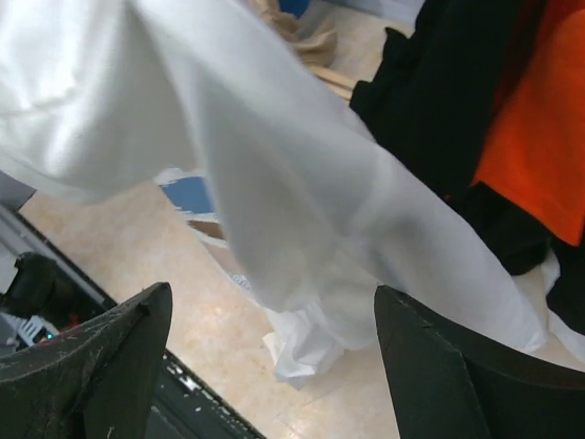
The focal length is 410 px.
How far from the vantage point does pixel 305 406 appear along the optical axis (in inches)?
20.56

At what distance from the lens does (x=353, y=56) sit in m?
0.775

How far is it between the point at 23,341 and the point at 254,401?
1.323 feet

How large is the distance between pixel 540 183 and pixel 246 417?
443mm

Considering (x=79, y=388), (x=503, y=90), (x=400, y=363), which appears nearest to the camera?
(x=79, y=388)

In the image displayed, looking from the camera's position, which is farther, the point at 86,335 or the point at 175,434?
the point at 175,434

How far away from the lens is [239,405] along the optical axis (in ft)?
1.767

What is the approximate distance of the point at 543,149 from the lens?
0.912 ft

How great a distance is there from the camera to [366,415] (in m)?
0.504

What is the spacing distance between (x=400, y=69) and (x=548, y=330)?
453mm

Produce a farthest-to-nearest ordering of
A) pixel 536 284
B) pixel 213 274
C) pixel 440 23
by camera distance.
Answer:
1. pixel 213 274
2. pixel 536 284
3. pixel 440 23

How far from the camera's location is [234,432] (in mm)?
523

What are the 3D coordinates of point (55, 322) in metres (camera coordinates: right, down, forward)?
(-0.370, 0.161, 0.624)

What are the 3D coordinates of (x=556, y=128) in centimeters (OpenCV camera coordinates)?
(16.4, -5.6, 25.8)

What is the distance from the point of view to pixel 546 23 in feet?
0.865

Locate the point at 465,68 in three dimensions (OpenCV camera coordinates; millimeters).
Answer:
(107, -93, 257)

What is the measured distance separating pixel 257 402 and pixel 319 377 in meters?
0.089

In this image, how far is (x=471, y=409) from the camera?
0.247 feet

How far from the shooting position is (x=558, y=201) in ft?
0.873

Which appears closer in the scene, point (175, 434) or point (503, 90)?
point (503, 90)

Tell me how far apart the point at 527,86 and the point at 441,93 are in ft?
0.218

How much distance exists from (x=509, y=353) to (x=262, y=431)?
19.91 inches
